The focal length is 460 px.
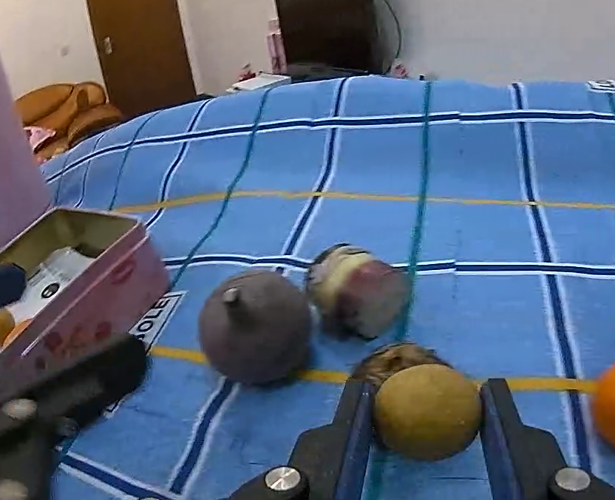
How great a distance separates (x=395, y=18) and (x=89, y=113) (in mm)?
2779

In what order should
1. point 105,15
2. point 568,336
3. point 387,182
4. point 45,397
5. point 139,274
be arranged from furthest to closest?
point 105,15
point 387,182
point 139,274
point 568,336
point 45,397

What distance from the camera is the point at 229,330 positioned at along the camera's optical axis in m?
0.18

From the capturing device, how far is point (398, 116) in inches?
13.75

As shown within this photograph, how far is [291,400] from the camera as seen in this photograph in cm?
18.9

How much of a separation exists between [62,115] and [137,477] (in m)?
3.89

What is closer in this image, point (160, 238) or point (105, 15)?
point (160, 238)

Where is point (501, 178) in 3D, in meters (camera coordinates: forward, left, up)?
(0.302, -0.137, 0.053)

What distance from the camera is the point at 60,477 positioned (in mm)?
176

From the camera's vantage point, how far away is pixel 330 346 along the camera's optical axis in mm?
210

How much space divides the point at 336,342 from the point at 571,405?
0.11 meters

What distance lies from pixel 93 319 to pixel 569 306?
0.26 m

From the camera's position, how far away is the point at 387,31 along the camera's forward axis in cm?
169.2

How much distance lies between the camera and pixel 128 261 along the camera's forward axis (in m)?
0.26

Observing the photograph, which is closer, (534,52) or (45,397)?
(45,397)

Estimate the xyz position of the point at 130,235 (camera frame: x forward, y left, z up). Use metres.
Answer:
(0.260, 0.108, 0.010)

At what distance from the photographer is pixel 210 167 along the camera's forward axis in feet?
1.31

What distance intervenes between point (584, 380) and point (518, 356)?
31 mm

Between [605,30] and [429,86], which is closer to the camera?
[429,86]

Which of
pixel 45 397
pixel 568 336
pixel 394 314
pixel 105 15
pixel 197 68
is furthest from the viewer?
pixel 197 68

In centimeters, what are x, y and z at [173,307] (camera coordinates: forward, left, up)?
(26.7, 8.3, -3.3)

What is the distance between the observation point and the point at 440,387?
0.11m

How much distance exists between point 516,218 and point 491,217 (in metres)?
0.02
